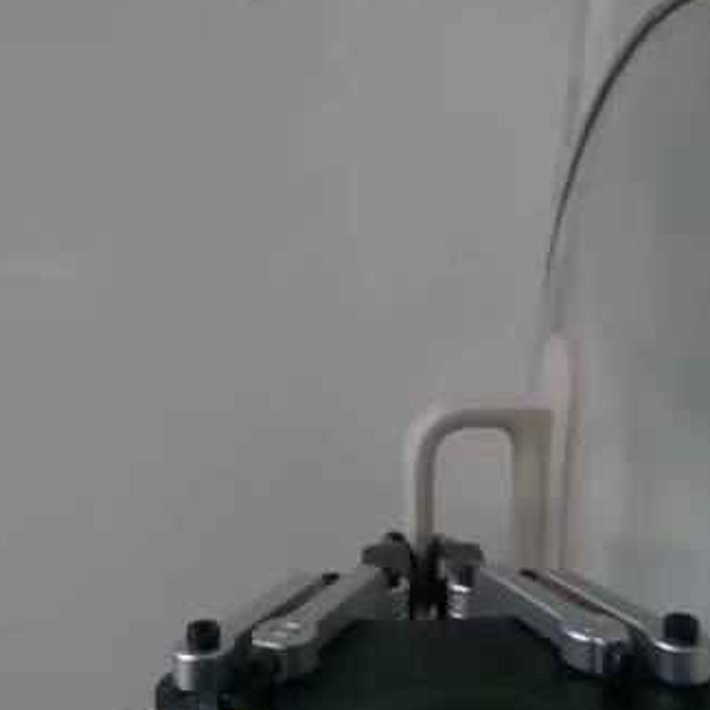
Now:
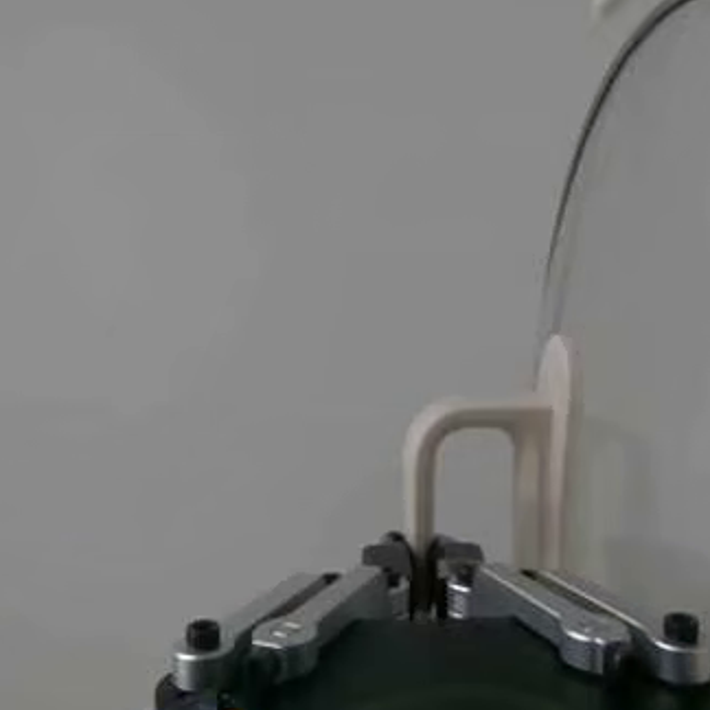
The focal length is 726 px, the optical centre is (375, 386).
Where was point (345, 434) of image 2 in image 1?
[169, 388]
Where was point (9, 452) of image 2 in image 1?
out of view
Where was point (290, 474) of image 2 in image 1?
[119, 426]
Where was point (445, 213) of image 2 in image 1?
[256, 174]
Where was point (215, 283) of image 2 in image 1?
[36, 242]
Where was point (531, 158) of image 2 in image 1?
[336, 121]
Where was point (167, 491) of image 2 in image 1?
[2, 444]
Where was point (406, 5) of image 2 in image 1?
out of view
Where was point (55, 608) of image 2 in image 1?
out of view
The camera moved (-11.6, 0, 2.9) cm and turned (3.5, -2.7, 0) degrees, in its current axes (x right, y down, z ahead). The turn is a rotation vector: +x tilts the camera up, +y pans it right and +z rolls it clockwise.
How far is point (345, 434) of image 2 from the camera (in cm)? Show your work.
Same point in image 1: (169, 388)
Lens distortion: small
Without the rotation = (169, 388) rotated by (-3.5, 2.7, 0) degrees = (205, 432)
Parallax in x = 205 - 345 = -140 px
Pixels from centre = 205 - 375 = -170 px
Depth = (focal length * move right - pixels from centre * move ahead) / parallax = (726 * (-11.6) - (-170) * 2.9) / (-140) = (-8421.6 - (-493)) / (-140) = -7928.6 / (-140) = 56.6 cm
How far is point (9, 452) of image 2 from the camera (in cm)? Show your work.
Same point in image 1: out of view, so can't triangulate
Estimated depth: about 58.6 cm
